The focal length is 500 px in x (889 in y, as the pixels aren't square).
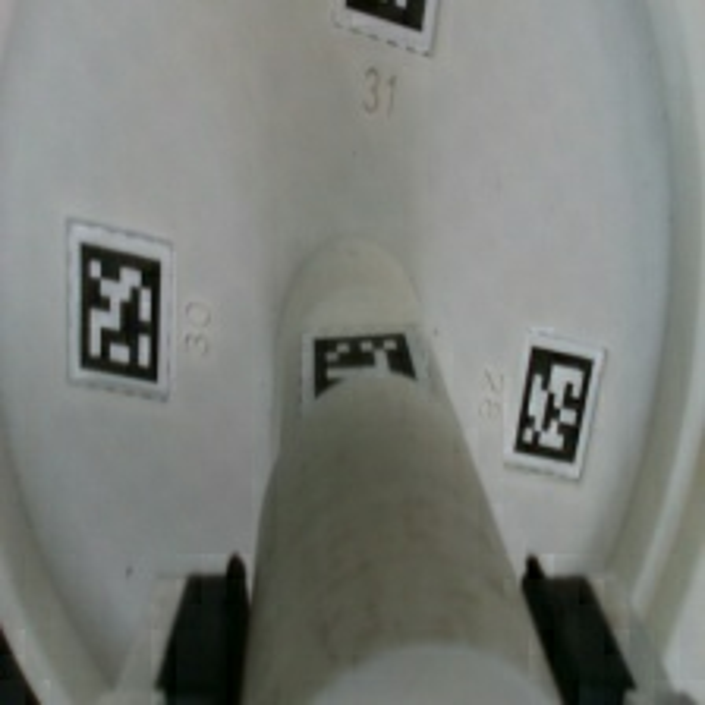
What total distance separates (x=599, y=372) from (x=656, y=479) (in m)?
0.03

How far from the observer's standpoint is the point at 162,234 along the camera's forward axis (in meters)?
0.13

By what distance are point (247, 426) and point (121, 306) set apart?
3.8 cm

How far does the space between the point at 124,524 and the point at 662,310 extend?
161mm

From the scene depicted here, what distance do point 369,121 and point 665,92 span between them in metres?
0.08

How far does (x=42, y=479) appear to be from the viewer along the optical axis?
0.14 metres

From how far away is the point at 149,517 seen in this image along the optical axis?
0.475 ft

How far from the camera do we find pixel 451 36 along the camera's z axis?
127mm

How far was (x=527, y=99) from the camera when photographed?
0.434 feet

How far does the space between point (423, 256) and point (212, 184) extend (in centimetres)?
5.7

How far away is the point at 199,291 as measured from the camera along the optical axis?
0.436 ft

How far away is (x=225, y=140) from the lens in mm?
126

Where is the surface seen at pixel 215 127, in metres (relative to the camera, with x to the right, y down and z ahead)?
(-0.036, -0.031, 0.125)

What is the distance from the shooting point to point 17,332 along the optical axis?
0.424 ft

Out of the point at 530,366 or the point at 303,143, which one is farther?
the point at 530,366

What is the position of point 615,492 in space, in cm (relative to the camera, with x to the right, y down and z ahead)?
(8.2, 2.6, 15.9)

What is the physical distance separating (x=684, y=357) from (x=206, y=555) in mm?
143

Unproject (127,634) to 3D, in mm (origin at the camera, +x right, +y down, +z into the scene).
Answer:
(-70, 49, 152)

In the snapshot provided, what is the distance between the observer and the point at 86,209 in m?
0.12

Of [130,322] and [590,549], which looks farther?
[590,549]
